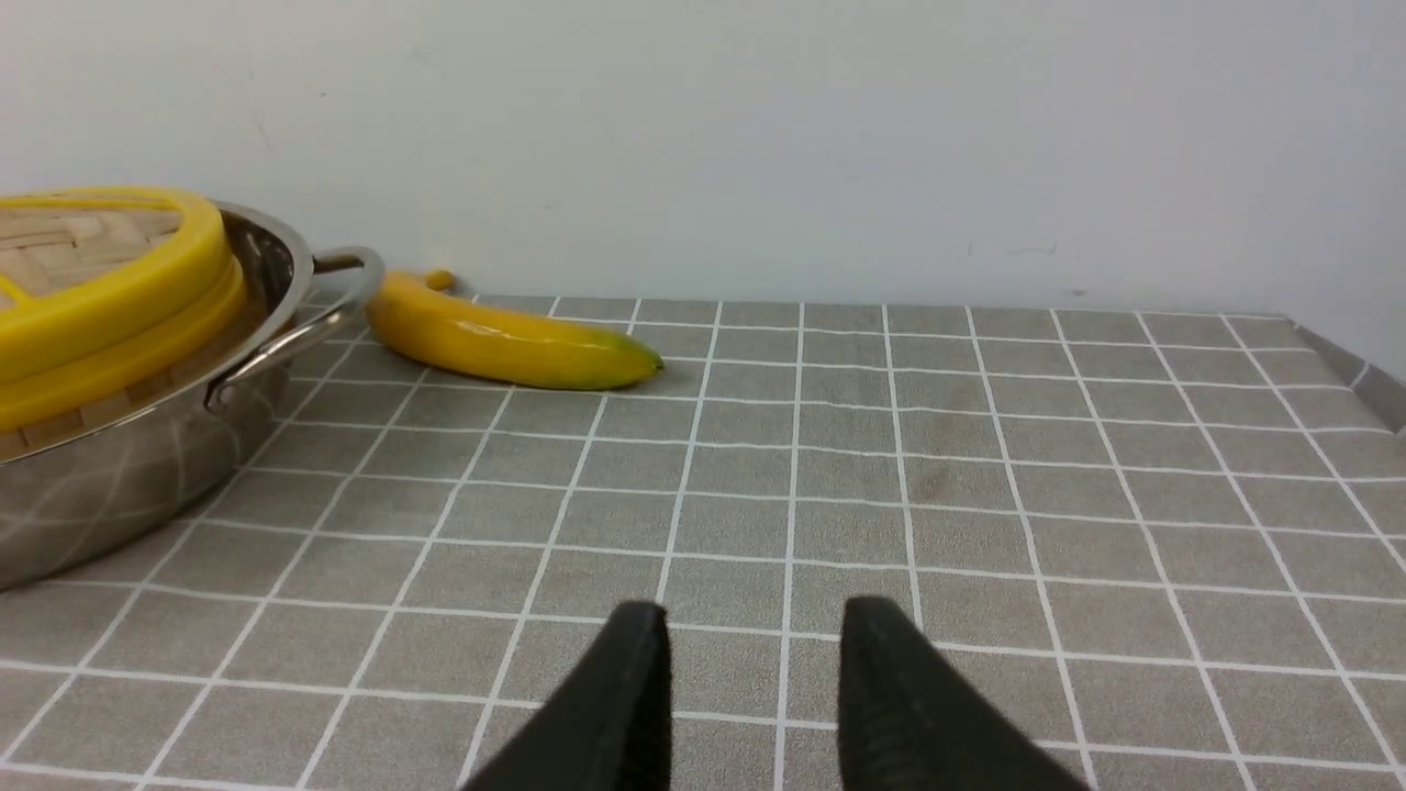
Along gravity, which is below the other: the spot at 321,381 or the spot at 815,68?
The spot at 321,381 is lower.
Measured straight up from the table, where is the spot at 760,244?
It's 2.9 centimeters up.
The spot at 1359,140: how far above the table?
It's 9.1 centimeters up.
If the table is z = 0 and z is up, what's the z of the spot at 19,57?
Its height is 12.8 centimeters.
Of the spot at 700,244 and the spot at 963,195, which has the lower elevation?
It's the spot at 700,244.
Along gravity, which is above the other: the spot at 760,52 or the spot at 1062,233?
The spot at 760,52 is higher.
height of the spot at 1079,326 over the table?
It's 0.0 centimeters up.
